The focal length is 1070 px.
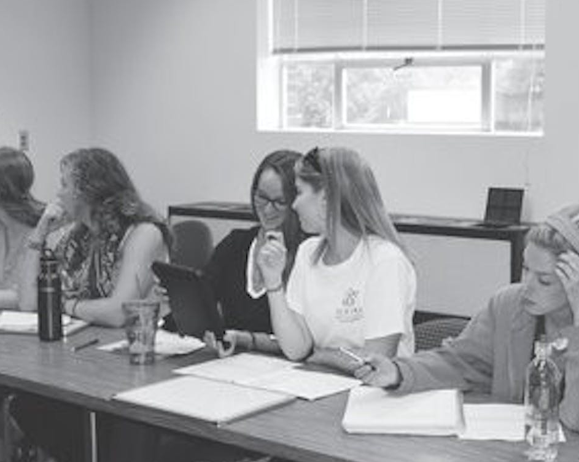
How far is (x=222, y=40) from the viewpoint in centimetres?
539

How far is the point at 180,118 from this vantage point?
5632 mm

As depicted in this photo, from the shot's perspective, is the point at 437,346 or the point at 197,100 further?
the point at 197,100

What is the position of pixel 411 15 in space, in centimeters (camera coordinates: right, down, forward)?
(54, -96, 478)

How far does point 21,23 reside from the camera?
562 cm

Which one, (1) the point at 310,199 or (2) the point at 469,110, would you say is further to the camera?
(2) the point at 469,110

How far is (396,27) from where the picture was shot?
15.9ft

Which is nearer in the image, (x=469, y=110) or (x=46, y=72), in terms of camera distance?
(x=469, y=110)

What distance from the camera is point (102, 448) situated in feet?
8.85

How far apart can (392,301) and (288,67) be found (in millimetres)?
2828

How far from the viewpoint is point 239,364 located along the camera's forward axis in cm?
269

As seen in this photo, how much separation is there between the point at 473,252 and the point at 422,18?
1110mm

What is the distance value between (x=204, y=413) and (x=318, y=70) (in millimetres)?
3256

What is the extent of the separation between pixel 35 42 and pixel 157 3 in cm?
69

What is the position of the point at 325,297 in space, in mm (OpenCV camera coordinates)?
(96, 179, 2873)

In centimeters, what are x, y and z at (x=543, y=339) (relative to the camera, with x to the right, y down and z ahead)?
(55, 24, 232)

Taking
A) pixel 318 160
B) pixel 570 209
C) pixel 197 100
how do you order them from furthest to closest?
pixel 197 100 → pixel 318 160 → pixel 570 209

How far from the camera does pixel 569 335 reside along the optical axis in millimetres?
2212

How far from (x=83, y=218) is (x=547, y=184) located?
1.98m

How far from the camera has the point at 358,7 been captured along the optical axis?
495 cm

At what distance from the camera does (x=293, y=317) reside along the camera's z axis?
285 centimetres

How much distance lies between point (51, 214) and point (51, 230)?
8cm

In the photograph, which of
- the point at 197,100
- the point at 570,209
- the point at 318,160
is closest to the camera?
the point at 570,209
